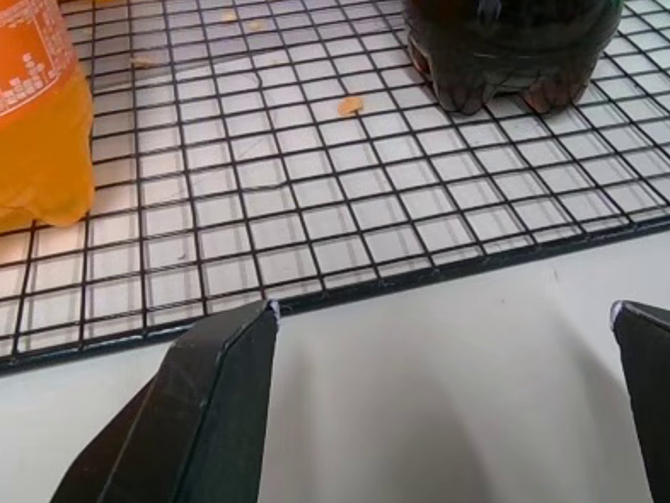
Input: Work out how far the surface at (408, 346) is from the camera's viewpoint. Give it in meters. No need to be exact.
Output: Roughly 0.15 m
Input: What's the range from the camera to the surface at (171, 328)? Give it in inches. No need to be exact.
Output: Roughly 6 in
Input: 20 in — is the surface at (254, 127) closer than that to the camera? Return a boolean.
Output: True
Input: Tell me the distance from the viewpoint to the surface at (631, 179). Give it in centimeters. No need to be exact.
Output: Roughly 18 cm
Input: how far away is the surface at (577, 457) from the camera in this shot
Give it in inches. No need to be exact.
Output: Roughly 5 in
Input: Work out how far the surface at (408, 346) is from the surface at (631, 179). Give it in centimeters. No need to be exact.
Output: Roughly 8 cm
